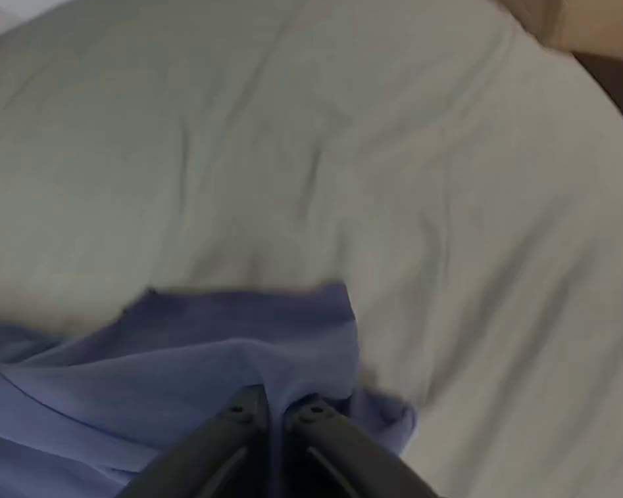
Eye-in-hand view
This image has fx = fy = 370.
Depth estimate for the spot at pixel (x=357, y=454), please. In cm, please. 7.1 cm
How far away does the spot at pixel (x=500, y=345) sit from the point where this was shot, in cm? 23.7 cm
whats closer to the camera the spot at pixel (x=521, y=156) or the spot at pixel (x=423, y=392) the spot at pixel (x=423, y=392)
Estimate the distance from the camera to the spot at pixel (x=455, y=268). In cm, please. 26.9 cm
Need depth of the spot at pixel (x=469, y=79) from the camera. In cm, please. 37.9 cm
The spot at pixel (x=182, y=274) and the spot at pixel (x=357, y=454): distance, in cm? 24.1 cm
